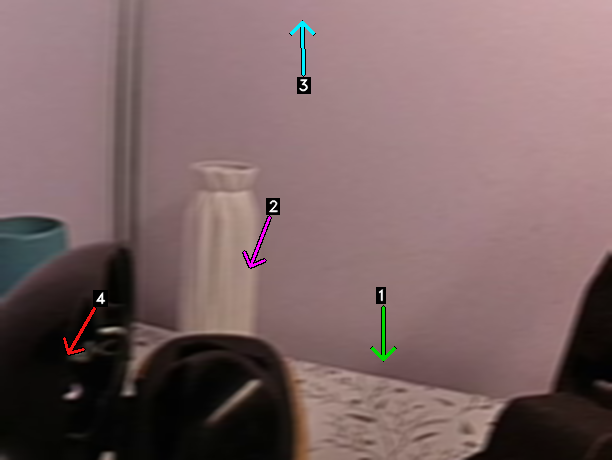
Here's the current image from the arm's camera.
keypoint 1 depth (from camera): 885 millimeters
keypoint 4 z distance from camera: 76 millimeters
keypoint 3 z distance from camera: 838 millimeters
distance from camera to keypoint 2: 767 millimeters
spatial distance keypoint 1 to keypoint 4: 831 millimeters
